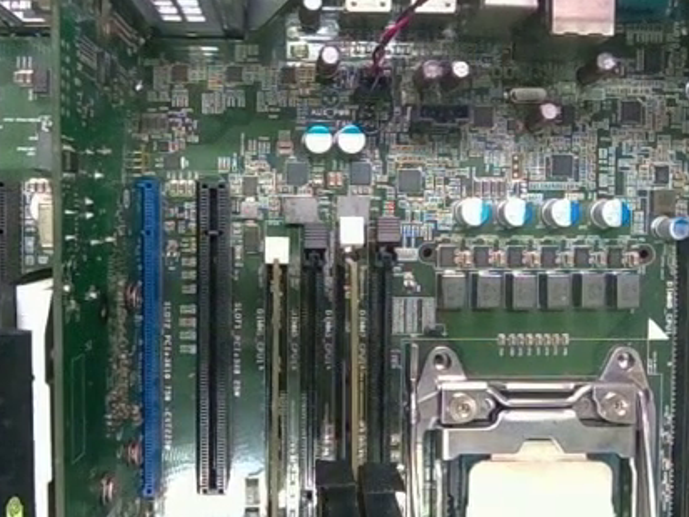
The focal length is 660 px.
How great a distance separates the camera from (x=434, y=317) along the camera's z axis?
0.200 meters

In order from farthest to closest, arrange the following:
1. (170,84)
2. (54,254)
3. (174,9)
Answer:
(170,84) > (174,9) > (54,254)

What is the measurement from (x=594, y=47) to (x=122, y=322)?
0.145m

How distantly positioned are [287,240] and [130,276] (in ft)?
0.137

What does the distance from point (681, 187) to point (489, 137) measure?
0.061m

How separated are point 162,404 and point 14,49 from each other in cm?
11.3

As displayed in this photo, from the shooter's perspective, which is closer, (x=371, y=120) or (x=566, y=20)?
(x=566, y=20)

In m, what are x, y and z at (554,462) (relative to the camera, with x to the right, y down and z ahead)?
(0.062, 0.060, 0.198)

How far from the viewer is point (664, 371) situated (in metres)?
0.207

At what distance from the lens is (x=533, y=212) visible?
20.1 cm

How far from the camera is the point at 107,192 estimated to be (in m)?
0.148

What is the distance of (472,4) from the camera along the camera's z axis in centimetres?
17.7

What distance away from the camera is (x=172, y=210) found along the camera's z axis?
0.192 metres

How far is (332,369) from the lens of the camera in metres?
0.193

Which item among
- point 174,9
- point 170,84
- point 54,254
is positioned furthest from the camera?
point 170,84

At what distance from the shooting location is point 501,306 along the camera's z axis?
20.1cm

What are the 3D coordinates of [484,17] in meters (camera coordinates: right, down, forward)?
(0.038, -0.066, 0.179)

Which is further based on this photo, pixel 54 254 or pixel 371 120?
pixel 371 120

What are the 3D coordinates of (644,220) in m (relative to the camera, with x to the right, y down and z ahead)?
(0.091, -0.012, 0.204)

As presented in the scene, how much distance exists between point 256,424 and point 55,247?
0.318ft

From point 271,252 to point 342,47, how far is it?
6.6 centimetres

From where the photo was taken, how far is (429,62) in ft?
0.607

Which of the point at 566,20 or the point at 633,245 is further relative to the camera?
the point at 633,245
